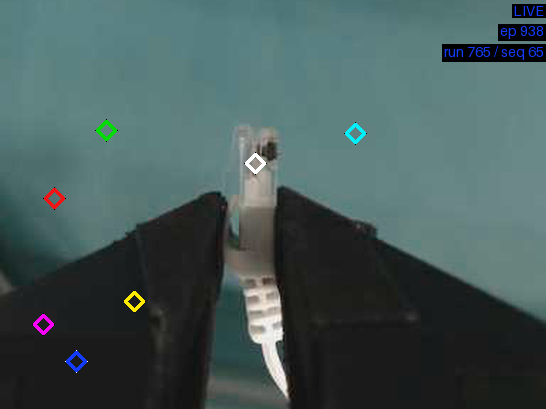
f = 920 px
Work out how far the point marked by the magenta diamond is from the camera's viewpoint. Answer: around 9.9 cm
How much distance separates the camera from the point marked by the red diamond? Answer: around 24.0 cm
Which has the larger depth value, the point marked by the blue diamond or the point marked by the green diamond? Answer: the point marked by the green diamond
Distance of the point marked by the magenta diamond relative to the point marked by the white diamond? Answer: around 5.0 cm
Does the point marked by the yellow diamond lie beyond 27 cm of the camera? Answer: no
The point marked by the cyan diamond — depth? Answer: around 23.4 cm
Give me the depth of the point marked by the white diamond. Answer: around 13.9 cm
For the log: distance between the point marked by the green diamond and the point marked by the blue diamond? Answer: around 15.2 cm
